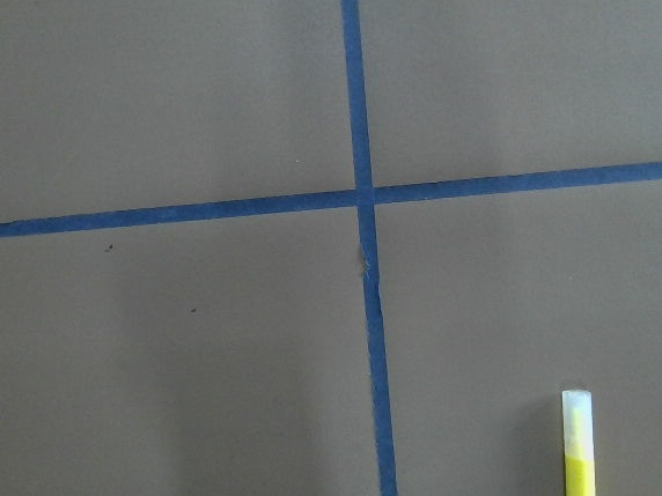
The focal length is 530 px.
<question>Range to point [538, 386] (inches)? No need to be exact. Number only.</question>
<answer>12</answer>
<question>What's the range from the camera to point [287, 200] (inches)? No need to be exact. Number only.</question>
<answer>13</answer>
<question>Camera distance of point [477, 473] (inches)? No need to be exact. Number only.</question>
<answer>13</answer>
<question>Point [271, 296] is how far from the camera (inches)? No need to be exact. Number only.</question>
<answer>13</answer>
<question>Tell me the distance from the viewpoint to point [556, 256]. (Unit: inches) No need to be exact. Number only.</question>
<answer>12</answer>
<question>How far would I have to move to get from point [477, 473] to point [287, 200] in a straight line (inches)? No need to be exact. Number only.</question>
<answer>8</answer>
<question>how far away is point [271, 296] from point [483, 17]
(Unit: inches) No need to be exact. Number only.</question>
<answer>8</answer>
